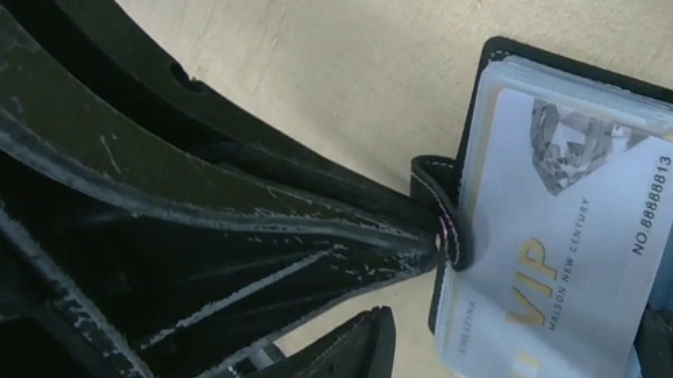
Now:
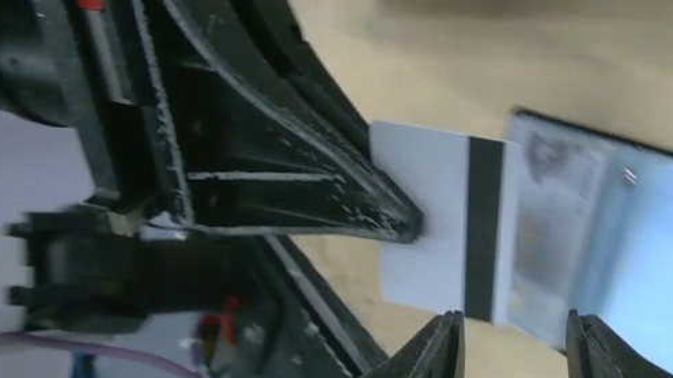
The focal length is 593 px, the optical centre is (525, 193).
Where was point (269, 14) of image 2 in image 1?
moved
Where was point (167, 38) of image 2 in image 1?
moved
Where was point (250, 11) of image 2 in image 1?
moved
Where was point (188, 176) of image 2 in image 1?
moved
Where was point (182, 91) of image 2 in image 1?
moved
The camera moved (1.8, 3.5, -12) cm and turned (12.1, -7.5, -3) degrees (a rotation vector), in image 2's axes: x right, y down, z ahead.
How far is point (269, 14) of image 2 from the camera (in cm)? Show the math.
Match in image 1: it moved, so can't triangulate
Depth ≈ 19.7 cm
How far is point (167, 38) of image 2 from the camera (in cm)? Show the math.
Match in image 1: it moved, so can't triangulate
Depth ≈ 17.8 cm
